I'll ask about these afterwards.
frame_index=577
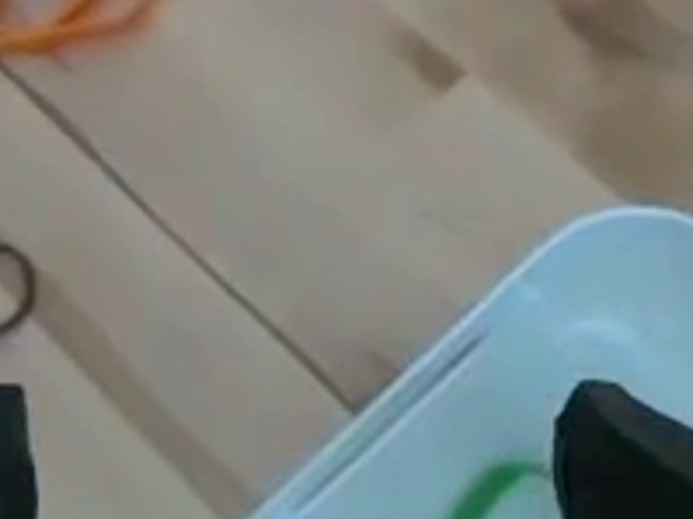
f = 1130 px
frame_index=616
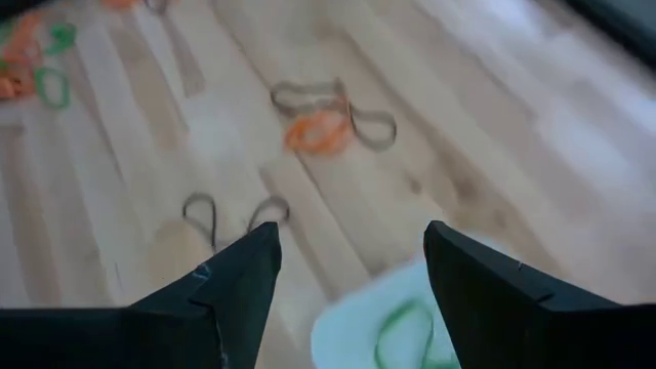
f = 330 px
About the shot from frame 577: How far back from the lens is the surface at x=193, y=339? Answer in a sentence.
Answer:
I'd say 307mm.
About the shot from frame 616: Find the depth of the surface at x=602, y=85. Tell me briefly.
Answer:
346mm.
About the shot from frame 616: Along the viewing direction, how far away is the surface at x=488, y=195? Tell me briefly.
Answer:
Approximately 317mm.
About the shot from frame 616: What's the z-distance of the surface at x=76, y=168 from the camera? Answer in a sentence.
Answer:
The surface at x=76, y=168 sits about 373mm away.
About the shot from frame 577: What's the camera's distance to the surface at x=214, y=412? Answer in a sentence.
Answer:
The camera is 303mm from the surface at x=214, y=412.
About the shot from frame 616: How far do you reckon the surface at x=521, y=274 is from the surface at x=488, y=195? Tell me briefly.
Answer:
~270mm
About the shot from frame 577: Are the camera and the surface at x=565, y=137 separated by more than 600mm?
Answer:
no
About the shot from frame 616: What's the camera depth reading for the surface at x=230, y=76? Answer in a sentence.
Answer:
The camera is 400mm from the surface at x=230, y=76.
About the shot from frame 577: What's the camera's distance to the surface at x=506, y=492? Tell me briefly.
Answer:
Depth: 286mm.
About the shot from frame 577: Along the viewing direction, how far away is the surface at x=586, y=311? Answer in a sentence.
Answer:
That's 290mm.
